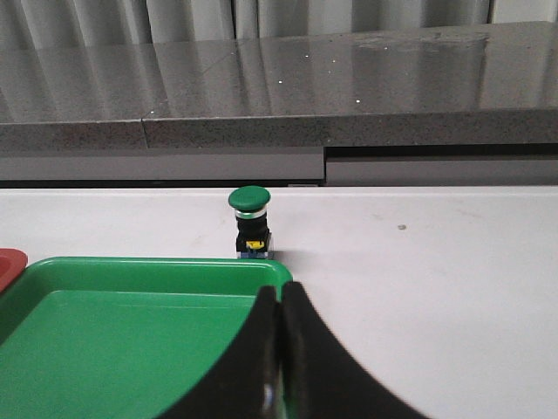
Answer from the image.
> Estimate the extra distance from the camera to the spot at (15, 37) compared with the spot at (115, 312).
Approximately 79.9 cm
> Check which of the spot at (546, 195) and the spot at (335, 403) is farther from the camera.
The spot at (546, 195)
> depth of the spot at (418, 102)
Approximately 52.1 cm
> What's the camera's distance to the spot at (309, 323)?
Approximately 9.0 cm
> i need the depth for the spot at (461, 188)
Approximately 53.0 cm
> What distance separates the spot at (115, 312) from the spot at (335, 403)?
Approximately 35.5 cm
